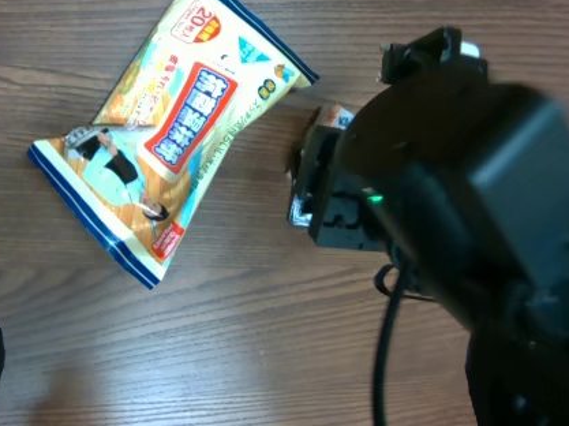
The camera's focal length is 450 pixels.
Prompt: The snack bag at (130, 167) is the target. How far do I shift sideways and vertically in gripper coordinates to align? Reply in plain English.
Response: You'd move 7.1 cm left and 6.2 cm down.

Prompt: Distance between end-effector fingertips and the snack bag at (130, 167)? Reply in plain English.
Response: Around 24.7 cm, I'd say.

